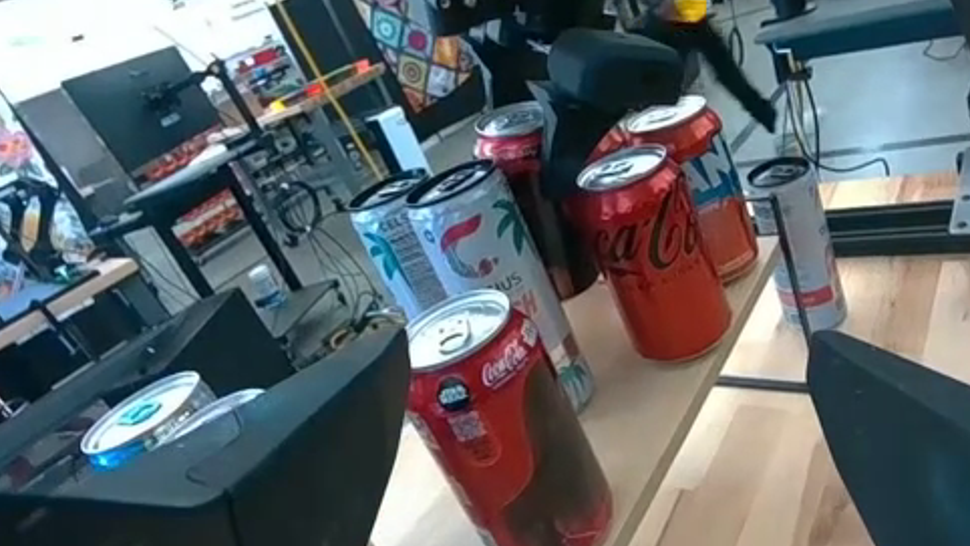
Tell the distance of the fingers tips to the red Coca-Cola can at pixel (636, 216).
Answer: ~249 mm.
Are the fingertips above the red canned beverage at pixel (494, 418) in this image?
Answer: Yep.
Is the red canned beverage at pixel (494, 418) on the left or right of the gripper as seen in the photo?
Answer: Left.
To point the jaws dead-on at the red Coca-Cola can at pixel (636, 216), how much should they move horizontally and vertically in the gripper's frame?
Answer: 35 mm to the right, then 51 mm down.
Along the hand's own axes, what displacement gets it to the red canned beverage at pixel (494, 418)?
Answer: 33 mm to the left, then 96 mm down, then 120 mm forward.
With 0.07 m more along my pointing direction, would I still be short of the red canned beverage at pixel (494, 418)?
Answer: Yep.
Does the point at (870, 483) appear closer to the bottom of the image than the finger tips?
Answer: Yep.
